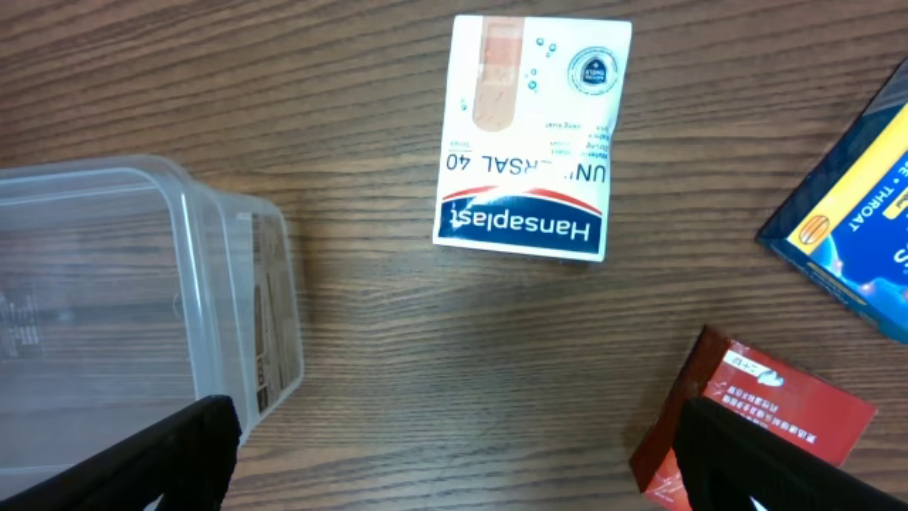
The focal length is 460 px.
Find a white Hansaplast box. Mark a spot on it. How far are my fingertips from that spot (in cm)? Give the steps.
Where the fingertips would meet: pixel (448, 422), depth ≈ 9.5 cm
White Hansaplast box: pixel (532, 135), depth ≈ 20.6 cm
Ahead = object depth - fingertip depth = 20.6 - 9.5 = 11.1 cm
Right of the fingertips ≈ 3.7 cm
Down from the fingertips ≈ -8.8 cm
Total distance = sqrt(ahead^2 + right^2 + down^2) = sqrt(11.1^2 + 3.7^2 + (-8.8)^2) = 14.6 cm
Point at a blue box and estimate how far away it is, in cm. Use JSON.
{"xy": [859, 199], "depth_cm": 19.9}
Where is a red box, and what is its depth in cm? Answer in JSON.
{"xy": [783, 402], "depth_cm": 20.9}
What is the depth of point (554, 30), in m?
0.20
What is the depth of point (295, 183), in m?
0.26
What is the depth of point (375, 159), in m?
0.25
